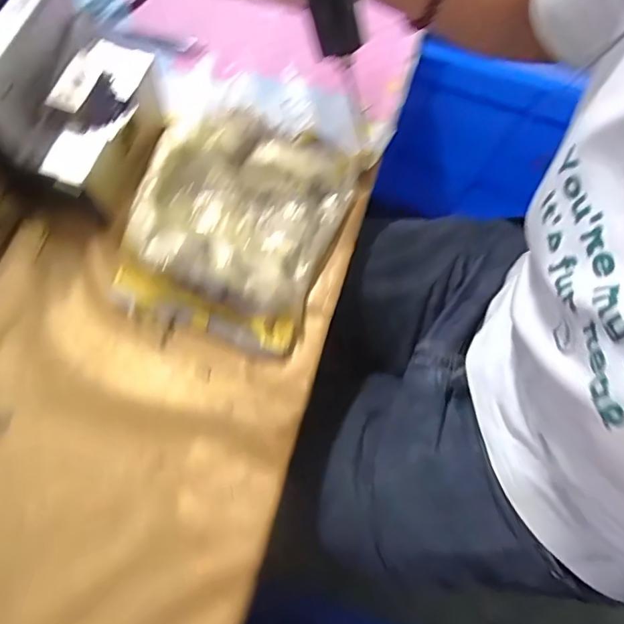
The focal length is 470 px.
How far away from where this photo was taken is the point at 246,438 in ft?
1.178

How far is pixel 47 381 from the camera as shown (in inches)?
13.95

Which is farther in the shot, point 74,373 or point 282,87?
point 282,87

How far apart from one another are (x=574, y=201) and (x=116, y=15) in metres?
0.483

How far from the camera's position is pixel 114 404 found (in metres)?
0.355

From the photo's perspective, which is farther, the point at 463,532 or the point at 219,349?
the point at 463,532

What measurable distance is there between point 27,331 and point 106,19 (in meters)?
0.347

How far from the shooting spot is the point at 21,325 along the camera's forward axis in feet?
1.196

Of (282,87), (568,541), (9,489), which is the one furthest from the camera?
(282,87)

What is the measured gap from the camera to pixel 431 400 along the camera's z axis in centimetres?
43.6

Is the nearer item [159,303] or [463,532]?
[159,303]

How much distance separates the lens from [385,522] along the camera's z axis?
16.81 inches

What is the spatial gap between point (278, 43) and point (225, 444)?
41.0 cm

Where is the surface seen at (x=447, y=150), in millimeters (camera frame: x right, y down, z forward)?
(186, -229, 669)

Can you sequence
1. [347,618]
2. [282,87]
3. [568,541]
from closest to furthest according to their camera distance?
[568,541]
[282,87]
[347,618]

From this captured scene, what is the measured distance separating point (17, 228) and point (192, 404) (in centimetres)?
22.3

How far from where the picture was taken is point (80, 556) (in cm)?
32.9

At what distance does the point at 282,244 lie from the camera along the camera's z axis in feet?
1.268

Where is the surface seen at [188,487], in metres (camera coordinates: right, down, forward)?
(-0.092, 0.127, 0.349)

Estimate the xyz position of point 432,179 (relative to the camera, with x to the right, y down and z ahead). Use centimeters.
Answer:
(17.4, -19.9, 70.9)

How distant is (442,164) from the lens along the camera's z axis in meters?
0.690

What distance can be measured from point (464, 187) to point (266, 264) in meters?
0.459

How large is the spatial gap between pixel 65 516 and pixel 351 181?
35.0 centimetres
